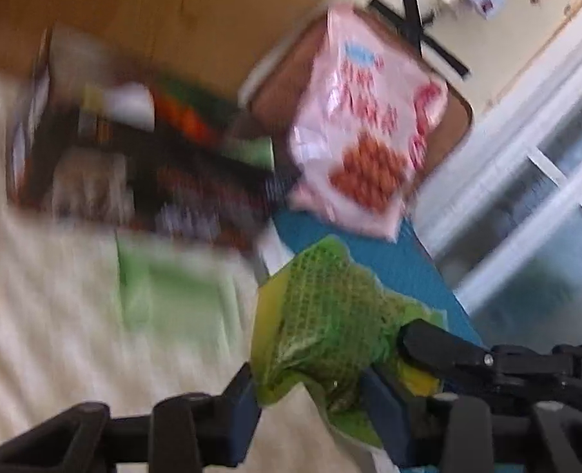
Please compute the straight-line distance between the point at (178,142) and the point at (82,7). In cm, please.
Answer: Straight line: 23.9 cm.
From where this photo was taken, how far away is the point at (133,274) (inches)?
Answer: Somewhere near 10.3 in.
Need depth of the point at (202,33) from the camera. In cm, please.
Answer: Roughly 47.1 cm from the viewpoint.
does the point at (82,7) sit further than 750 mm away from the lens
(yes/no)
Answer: no
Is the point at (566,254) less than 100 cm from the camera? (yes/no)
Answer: yes
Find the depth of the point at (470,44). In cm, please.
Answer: Estimated at 63.5 cm.
